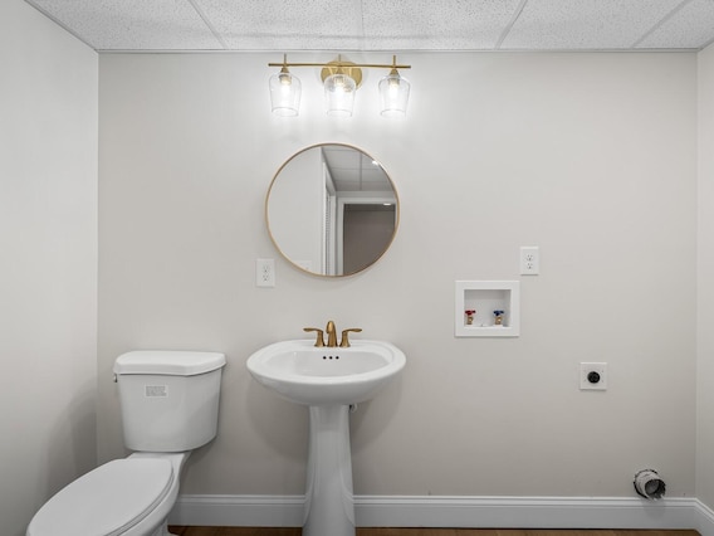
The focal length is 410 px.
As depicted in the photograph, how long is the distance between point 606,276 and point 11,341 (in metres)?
2.34

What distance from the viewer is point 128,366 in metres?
1.67

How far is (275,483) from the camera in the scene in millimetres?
1851

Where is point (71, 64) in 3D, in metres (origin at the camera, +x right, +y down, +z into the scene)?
(-1.17, -0.84, 1.73)

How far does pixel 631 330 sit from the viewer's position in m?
1.77

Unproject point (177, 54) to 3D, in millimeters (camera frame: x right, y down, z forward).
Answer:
(-790, -943, 1843)

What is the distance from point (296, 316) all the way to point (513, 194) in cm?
111

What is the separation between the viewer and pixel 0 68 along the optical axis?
1443 mm

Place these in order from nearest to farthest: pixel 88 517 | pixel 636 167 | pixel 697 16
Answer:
pixel 88 517 → pixel 697 16 → pixel 636 167

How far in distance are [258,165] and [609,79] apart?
159 cm

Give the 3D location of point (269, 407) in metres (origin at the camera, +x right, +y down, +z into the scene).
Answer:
(-0.39, 0.62, 1.84)

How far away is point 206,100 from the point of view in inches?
72.6

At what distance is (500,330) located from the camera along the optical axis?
1796 millimetres

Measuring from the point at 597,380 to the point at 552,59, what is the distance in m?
1.43

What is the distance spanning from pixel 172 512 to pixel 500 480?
57.8 inches

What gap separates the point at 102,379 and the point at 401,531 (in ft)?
4.91

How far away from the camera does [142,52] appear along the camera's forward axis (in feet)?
6.06

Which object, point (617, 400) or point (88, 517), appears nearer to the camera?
point (88, 517)

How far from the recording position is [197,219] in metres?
1.86

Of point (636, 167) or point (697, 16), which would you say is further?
point (636, 167)

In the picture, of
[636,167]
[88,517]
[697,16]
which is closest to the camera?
[88,517]

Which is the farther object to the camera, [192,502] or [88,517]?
[192,502]

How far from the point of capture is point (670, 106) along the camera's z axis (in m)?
1.74
